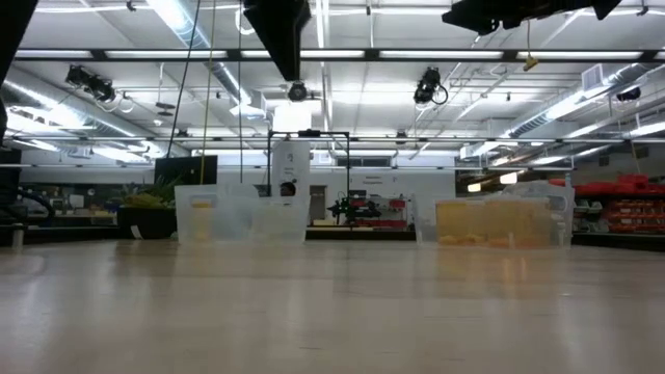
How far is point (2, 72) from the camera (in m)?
0.384
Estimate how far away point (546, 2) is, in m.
0.383
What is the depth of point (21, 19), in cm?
38.0
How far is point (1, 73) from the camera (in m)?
0.384
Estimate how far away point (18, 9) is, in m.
0.374
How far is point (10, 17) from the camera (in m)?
0.371
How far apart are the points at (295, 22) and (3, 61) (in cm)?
33.7
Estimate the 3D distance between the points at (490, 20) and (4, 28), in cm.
63.7
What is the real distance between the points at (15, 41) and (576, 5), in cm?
69.6
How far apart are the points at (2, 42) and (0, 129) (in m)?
0.097
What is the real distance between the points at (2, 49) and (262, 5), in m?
0.307
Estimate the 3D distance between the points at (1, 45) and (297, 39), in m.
0.326
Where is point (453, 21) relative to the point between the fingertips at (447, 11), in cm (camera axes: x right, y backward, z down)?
1.7, -2.3, 0.2
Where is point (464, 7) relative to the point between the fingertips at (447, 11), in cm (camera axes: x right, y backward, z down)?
1.3, 2.9, 0.9
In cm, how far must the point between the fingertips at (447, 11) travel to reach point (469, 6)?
3.7
